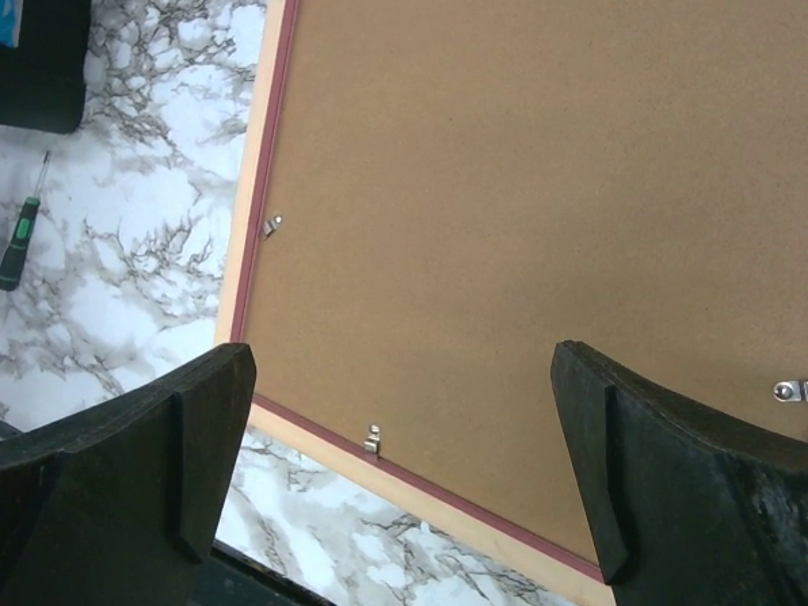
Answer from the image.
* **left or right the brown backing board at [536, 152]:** Right
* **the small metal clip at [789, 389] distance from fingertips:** 155 millimetres
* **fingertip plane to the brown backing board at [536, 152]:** 130 millimetres
